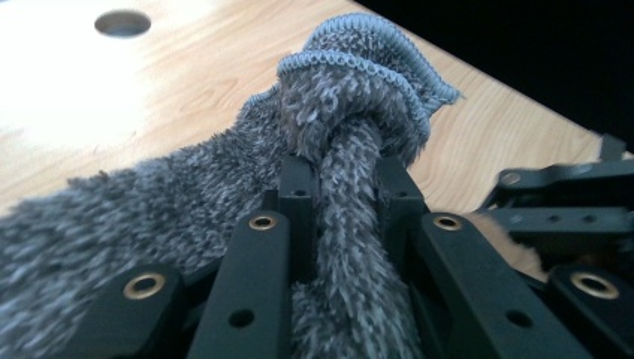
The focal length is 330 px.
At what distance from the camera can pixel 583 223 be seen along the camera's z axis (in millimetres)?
118

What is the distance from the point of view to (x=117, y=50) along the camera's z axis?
29.6 centimetres

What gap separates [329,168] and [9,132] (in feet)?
0.839

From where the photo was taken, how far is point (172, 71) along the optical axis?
29.1 centimetres

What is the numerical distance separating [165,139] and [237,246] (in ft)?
0.673

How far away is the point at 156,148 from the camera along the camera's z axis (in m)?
0.237

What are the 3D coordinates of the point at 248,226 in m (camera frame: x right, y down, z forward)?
(-0.016, 0.011, 0.075)

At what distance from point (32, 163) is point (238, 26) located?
0.758 feet

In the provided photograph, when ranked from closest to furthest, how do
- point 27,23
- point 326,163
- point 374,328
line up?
1. point 374,328
2. point 326,163
3. point 27,23

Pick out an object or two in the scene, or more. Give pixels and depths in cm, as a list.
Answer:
- grey fuzzy knit cloth [352,96]: 9.9 cm

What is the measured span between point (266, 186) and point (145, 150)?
0.538ft

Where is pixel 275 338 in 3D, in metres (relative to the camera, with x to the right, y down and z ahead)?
(-0.006, 0.023, 0.047)

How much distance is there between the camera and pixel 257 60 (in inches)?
12.57

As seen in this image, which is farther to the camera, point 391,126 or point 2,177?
point 2,177

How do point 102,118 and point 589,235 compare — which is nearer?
point 589,235

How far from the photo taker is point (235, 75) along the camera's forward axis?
300 millimetres

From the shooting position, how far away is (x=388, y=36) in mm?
114

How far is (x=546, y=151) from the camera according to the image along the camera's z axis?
311mm
